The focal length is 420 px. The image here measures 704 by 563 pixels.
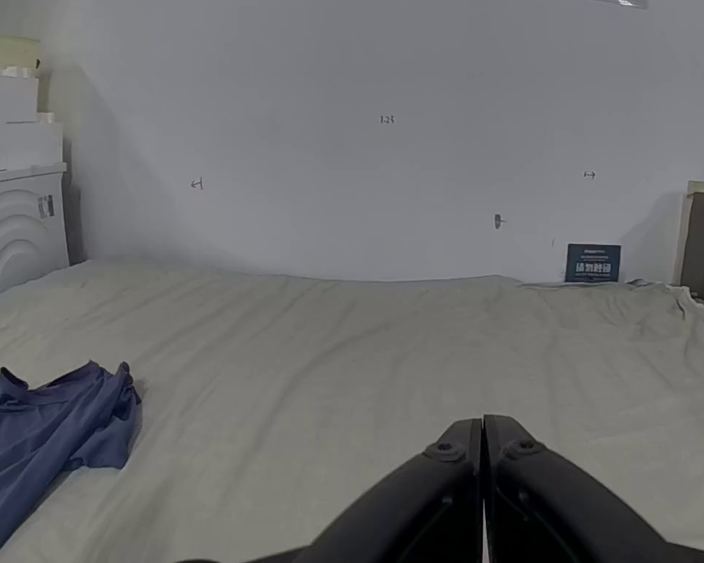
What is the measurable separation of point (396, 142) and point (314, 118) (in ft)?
0.861

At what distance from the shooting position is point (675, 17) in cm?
81.2

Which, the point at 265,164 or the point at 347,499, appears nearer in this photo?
the point at 347,499

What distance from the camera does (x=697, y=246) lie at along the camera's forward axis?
2.774 ft

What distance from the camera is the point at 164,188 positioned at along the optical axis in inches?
54.59

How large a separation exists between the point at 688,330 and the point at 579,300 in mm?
310

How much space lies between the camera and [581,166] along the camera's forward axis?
3.393ft

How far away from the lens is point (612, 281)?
1099 mm

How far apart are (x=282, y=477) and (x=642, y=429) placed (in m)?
0.463

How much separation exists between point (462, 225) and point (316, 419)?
79.4cm

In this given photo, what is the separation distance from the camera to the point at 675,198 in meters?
0.975

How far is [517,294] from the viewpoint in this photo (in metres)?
1.008

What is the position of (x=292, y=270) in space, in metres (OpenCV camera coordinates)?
(-0.191, -0.034, 1.336)

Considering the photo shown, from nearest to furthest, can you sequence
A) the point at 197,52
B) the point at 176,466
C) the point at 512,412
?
the point at 176,466 → the point at 512,412 → the point at 197,52

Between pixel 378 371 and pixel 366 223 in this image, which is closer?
pixel 378 371

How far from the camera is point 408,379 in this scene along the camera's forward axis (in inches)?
25.66

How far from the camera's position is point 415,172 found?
45.79 inches

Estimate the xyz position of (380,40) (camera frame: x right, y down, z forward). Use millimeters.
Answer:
(43, -693, 1084)

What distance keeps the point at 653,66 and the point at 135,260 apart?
5.950 feet

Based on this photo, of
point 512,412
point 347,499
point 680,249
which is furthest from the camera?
point 680,249

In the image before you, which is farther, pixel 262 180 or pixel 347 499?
pixel 262 180

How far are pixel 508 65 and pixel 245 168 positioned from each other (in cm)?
85.8

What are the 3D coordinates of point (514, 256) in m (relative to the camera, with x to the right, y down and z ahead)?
(0.476, -0.072, 1.156)
